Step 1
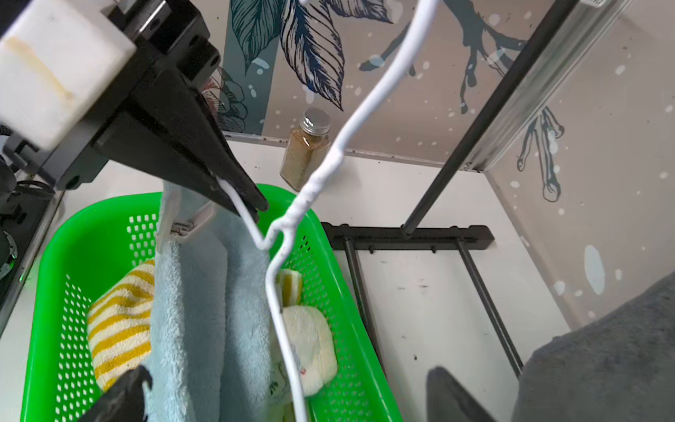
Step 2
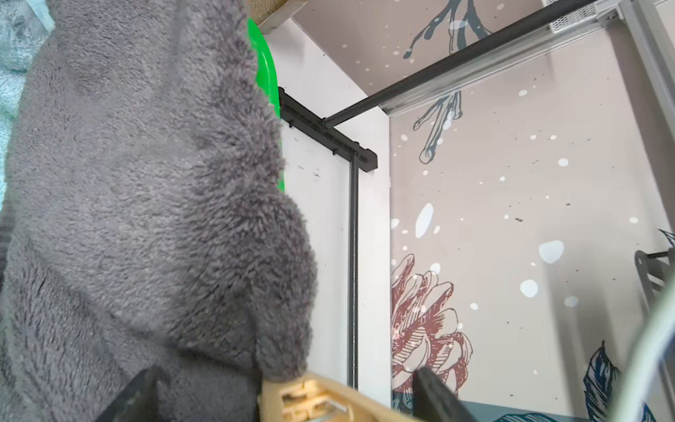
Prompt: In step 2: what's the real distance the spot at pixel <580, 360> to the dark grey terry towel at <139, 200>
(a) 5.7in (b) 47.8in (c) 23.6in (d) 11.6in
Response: c

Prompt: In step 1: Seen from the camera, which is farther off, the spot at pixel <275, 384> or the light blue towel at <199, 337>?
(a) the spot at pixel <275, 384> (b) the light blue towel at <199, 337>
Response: a

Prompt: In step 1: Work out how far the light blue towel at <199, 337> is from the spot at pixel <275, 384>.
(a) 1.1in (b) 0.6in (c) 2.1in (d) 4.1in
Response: d

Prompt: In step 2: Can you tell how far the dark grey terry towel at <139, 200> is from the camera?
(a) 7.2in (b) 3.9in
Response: b

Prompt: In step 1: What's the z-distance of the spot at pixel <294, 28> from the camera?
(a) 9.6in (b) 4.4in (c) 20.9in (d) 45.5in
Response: c

